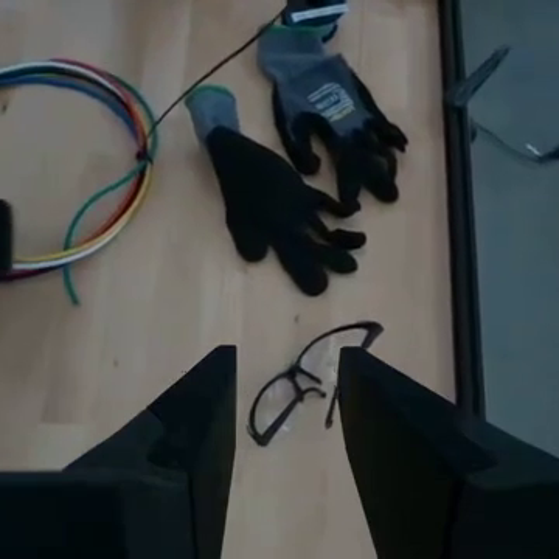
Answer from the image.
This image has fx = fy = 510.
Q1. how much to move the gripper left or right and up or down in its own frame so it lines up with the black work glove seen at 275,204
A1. right by 0.9 in and down by 1.9 in

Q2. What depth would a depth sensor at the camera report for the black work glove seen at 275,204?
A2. 19.2 in

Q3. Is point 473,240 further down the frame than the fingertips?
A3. no

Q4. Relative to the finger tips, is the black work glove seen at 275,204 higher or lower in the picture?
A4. higher

